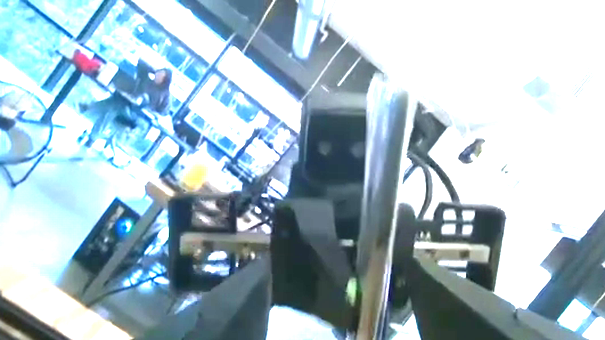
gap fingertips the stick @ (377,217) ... 0.8 inches
